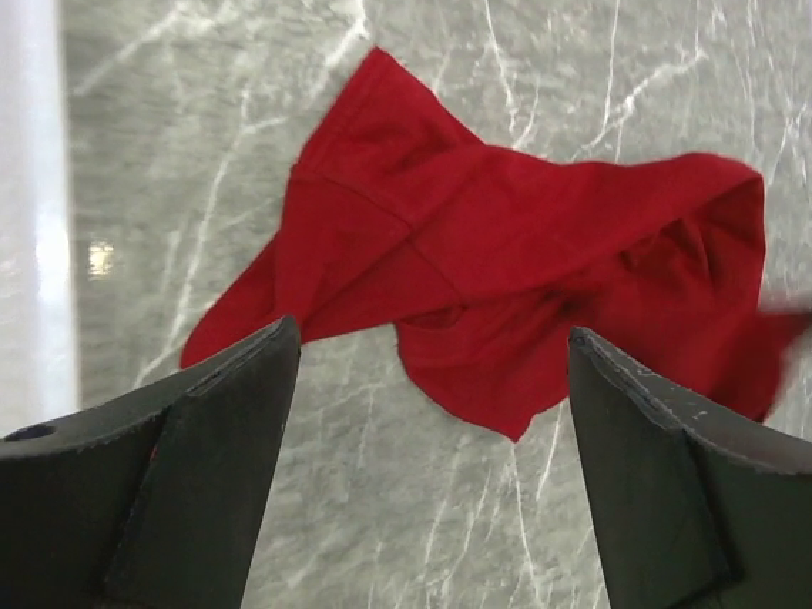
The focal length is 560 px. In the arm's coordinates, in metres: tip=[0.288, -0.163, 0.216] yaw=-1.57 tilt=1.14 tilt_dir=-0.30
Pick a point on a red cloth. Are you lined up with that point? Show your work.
Red cloth: pixel (486, 248)
Spot straight below the gripper: (252, 348)
Offset right in the picture ≈ 0.147 m
Offset up in the picture ≈ 0.073 m
Picture right, in the arm's axes = (cos(yaw), sin(yaw)) = (cos(-1.57), sin(-1.57)) = (0.001, -1.000)
Picture up, in the arm's axes = (-sin(yaw), cos(yaw)) = (1.000, 0.001)
Move = offset right × picture right + offset up × picture up = 0.147 × (0.001, -1.000) + 0.073 × (1.000, 0.001) = (0.073, -0.147) m
Target = tip + move = (0.288, -0.163) + (0.073, -0.147) = (0.361, -0.310) m
Length of the move = √(0.073² + (-0.147)²) = 0.164 m
Lined up (within 0.02 m)? 0.164 ≥ 0.02, so no
